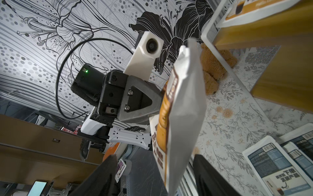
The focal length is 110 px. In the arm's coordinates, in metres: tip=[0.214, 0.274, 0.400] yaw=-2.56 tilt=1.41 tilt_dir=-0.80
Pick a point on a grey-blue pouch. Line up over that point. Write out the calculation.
Grey-blue pouch: pixel (277, 168)
Spot straight below the gripper: (155, 160)
Error right in the picture ≈ 0.046 m
Error up in the picture ≈ 0.064 m, after correcting for the viewing angle (in raw pixels, the point is below the landing spot)
Picture right, in the arm's axes = (cos(yaw), sin(yaw)) = (cos(-2.56), sin(-2.56)) = (-0.836, -0.549)
Picture up, in the arm's axes = (-sin(yaw), cos(yaw)) = (0.549, -0.836)
Move = error right * picture right + error up * picture up = 0.046 * (-0.836, -0.549) + 0.064 * (0.549, -0.836) = (-0.003, -0.079) m
Goal = tip + move = (0.214, 0.274) + (-0.003, -0.079) = (0.211, 0.195) m
Distance to move = sqrt((-0.003)^2 + (-0.079)^2) = 0.079 m
Lined up before moving (within 0.02 m)? 0.079 >= 0.02, so no
